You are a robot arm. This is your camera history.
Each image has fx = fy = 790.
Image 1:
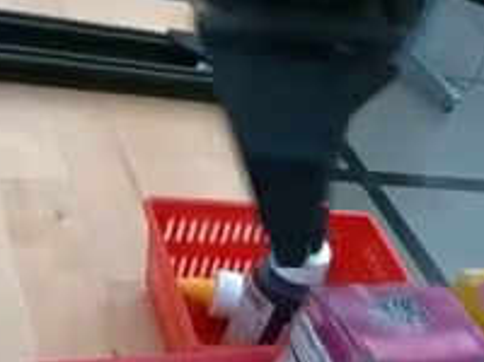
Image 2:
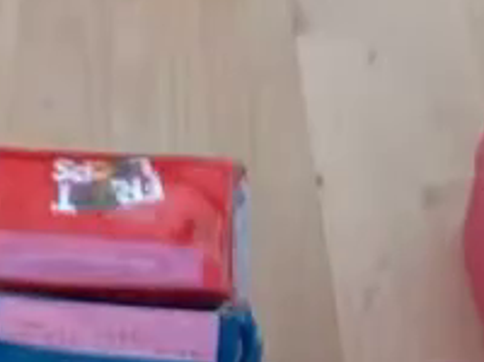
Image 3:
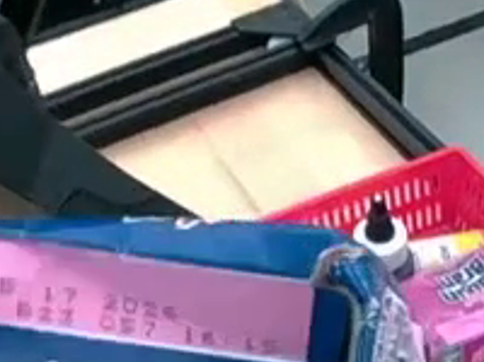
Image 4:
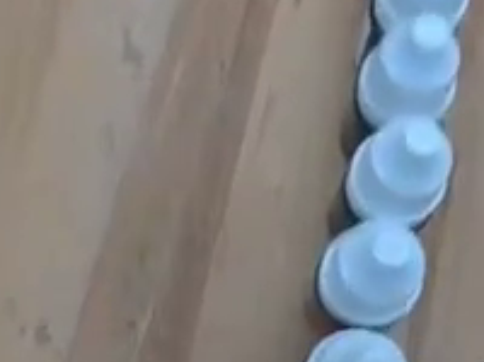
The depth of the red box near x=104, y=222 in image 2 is 8 inches.
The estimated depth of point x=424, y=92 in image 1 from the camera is 118 inches.
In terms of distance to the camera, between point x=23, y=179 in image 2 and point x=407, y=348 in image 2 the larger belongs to point x=407, y=348 in image 2.
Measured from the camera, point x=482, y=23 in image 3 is 84 inches away.
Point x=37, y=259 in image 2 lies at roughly 8 inches from the camera.
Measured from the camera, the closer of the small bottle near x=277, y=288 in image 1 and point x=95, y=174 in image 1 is the small bottle near x=277, y=288 in image 1.
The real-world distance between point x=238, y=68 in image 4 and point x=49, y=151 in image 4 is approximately 2 inches.
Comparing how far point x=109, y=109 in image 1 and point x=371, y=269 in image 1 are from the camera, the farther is point x=109, y=109 in image 1.
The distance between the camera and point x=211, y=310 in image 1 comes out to 17 inches.
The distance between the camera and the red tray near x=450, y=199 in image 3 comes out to 20 inches.
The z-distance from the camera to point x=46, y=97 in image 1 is 23 inches.
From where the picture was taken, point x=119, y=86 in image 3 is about 26 inches away.
